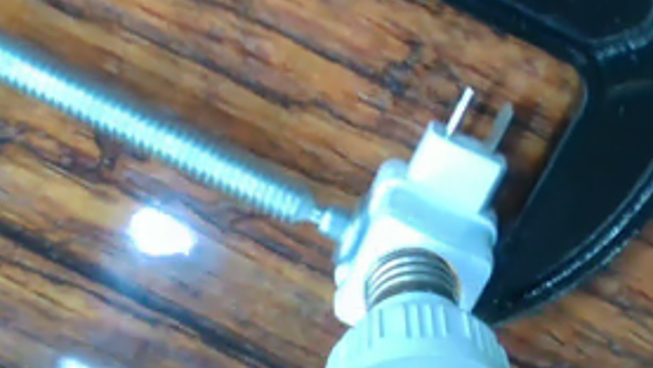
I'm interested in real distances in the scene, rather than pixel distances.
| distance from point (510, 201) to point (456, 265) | 4.5 cm |
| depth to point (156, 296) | 39.1 cm |
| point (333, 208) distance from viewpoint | 34.7 cm |
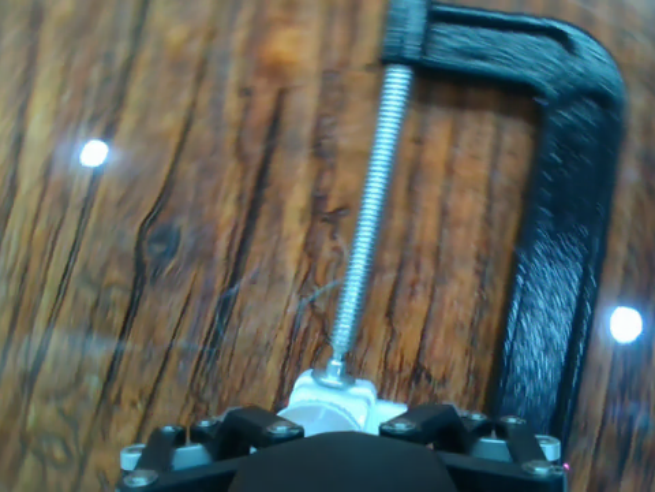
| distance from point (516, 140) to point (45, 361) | 30.2 cm |
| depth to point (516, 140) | 34.1 cm |
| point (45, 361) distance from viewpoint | 37.4 cm |
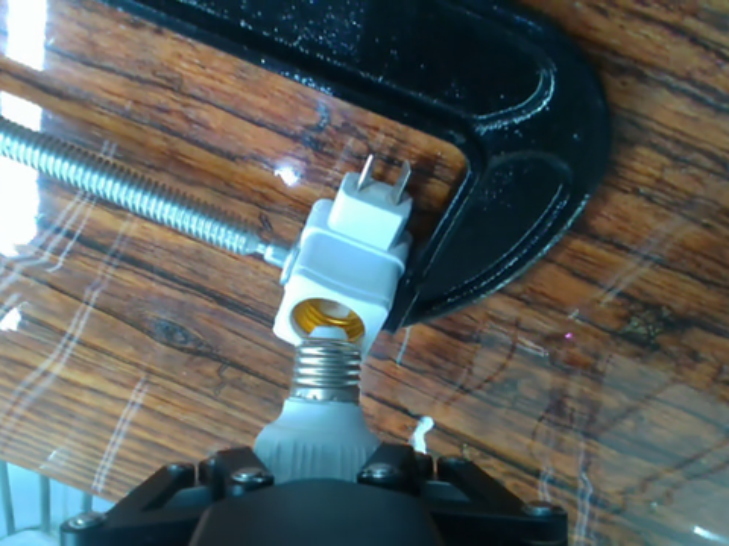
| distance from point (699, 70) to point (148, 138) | 19.7 cm |
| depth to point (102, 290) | 35.8 cm |
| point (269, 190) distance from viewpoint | 27.9 cm |
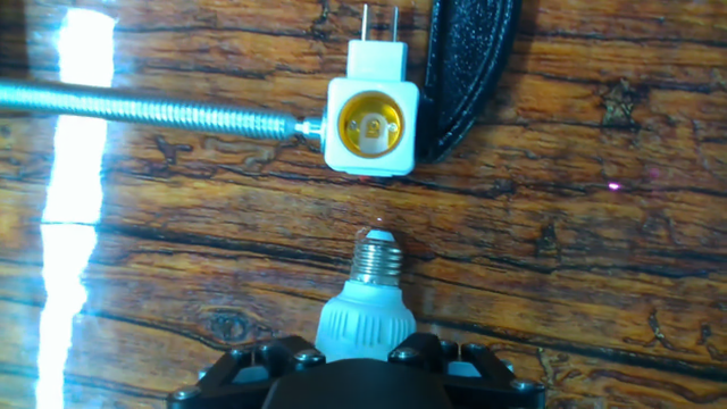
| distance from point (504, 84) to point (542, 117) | 2.6 cm |
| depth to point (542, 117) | 26.3 cm |
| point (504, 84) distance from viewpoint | 26.0 cm |
